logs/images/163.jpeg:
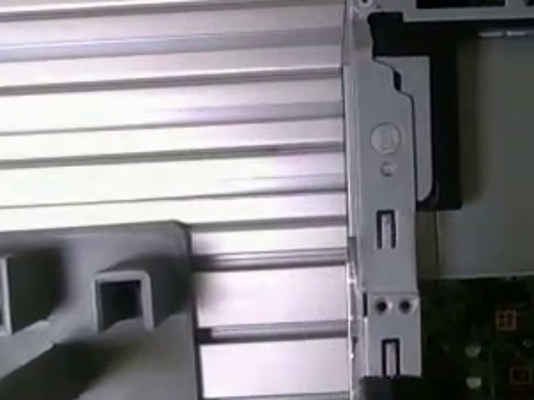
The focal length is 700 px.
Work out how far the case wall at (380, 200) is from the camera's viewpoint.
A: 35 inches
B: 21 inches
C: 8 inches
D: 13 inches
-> C: 8 inches
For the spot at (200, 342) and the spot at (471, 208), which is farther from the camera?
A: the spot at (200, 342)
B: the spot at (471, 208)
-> A: the spot at (200, 342)
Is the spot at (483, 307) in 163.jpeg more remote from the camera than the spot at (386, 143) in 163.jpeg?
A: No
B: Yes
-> B: Yes
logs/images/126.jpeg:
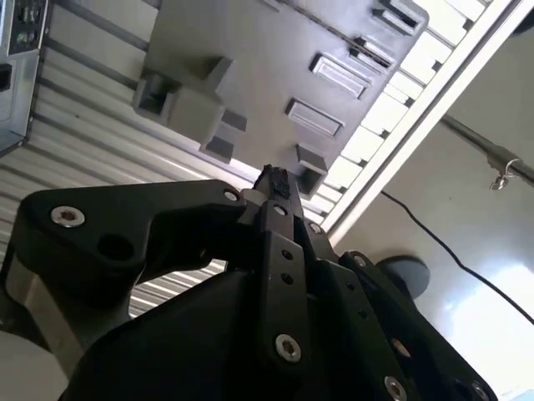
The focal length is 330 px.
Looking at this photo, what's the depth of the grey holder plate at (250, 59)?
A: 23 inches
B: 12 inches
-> B: 12 inches
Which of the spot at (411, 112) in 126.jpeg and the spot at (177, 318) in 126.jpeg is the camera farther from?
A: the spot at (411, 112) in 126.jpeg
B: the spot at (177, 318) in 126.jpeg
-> A: the spot at (411, 112) in 126.jpeg
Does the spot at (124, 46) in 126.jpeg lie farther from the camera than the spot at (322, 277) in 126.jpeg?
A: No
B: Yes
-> B: Yes
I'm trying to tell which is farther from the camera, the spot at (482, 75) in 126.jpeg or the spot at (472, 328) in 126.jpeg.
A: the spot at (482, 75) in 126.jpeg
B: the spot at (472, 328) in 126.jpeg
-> B: the spot at (472, 328) in 126.jpeg
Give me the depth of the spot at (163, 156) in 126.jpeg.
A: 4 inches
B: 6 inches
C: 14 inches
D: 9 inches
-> C: 14 inches
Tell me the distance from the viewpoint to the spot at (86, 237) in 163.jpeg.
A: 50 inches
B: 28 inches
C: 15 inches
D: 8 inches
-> C: 15 inches
